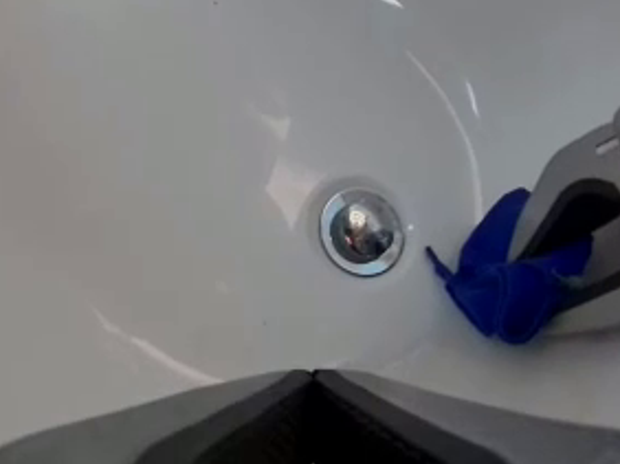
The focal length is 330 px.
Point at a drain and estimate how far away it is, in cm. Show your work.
Pixel: (361, 229)
Endpoints: (329, 200), (392, 264)
Size in the image = √((392 − 329)² + (264 − 200)²) = 90 px
True size ≈ 7.2 cm
Distance = focal length × true size ÷ size in the image = 330 × 7.2 ÷ 90 = 26.4 cm
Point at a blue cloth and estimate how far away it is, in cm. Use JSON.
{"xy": [506, 300], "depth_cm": 17.7}
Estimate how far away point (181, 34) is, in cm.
25.3
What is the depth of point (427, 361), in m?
0.232
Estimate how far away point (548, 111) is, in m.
0.240
